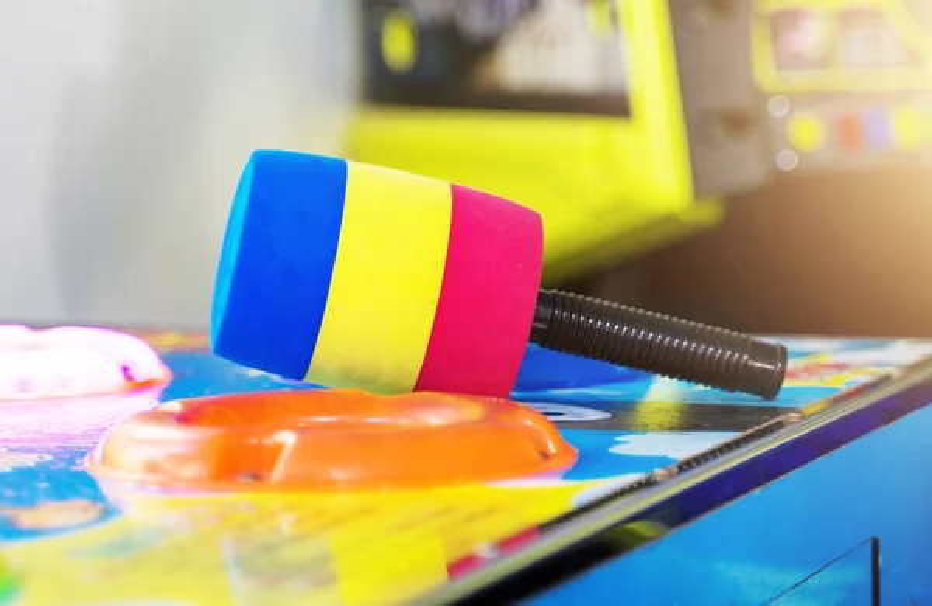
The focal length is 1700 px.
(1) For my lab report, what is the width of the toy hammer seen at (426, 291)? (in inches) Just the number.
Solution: 3.7
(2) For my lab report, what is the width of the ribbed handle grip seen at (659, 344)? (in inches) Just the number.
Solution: 1.1
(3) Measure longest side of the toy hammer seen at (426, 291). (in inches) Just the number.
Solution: 10.0
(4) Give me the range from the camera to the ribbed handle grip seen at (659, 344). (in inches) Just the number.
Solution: 32.7
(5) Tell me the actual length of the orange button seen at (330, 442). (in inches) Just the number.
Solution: 7.2
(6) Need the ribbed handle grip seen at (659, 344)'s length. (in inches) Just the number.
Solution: 4.9
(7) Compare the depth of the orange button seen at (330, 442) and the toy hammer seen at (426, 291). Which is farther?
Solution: toy hammer
